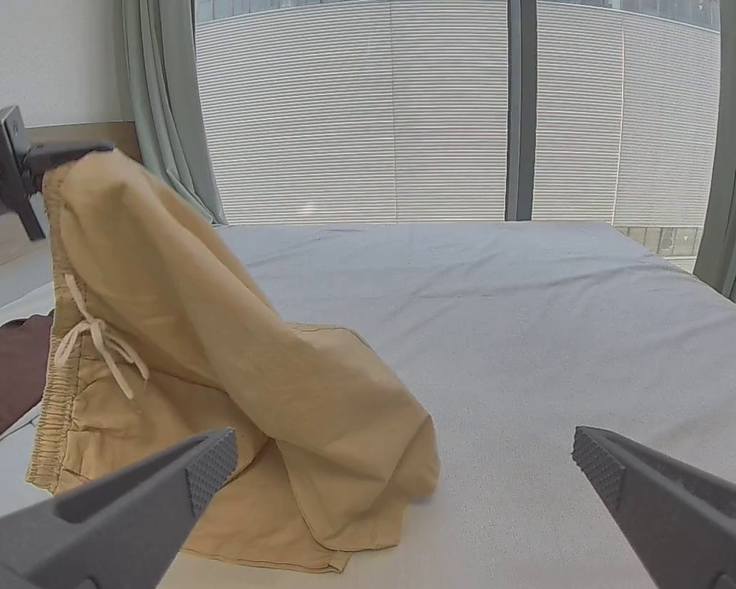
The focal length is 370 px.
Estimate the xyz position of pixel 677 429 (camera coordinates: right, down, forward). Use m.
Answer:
(0.396, 0.191, 0.372)

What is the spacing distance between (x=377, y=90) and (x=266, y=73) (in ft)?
1.557

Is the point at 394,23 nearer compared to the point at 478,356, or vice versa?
the point at 478,356

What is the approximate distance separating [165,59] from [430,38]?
1.085 meters

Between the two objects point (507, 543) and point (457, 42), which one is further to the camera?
point (457, 42)

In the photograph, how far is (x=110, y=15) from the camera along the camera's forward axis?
112.4cm

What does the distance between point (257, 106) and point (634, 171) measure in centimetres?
162.8

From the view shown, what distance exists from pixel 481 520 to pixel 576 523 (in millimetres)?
97

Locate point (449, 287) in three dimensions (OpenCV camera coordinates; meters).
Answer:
(0.189, -0.014, 0.843)

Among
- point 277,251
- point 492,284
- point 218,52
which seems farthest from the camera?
point 218,52

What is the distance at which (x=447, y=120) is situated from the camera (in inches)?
54.34

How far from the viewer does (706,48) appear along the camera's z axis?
3.121 feet

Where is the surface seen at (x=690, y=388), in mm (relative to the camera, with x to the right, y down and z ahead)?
(481, 159, 430)

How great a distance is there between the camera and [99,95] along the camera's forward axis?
1198 millimetres

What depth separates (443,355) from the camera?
1.977 feet

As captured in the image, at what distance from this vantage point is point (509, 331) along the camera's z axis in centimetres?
64.9

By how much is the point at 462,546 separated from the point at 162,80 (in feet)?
5.573

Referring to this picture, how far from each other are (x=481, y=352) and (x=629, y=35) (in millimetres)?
1474

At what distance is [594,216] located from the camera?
1352 millimetres

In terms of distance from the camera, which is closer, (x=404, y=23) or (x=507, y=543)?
(x=507, y=543)

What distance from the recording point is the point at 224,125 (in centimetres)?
143.4

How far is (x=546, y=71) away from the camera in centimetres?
114.8

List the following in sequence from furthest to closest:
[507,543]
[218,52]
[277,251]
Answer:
[218,52] > [277,251] > [507,543]
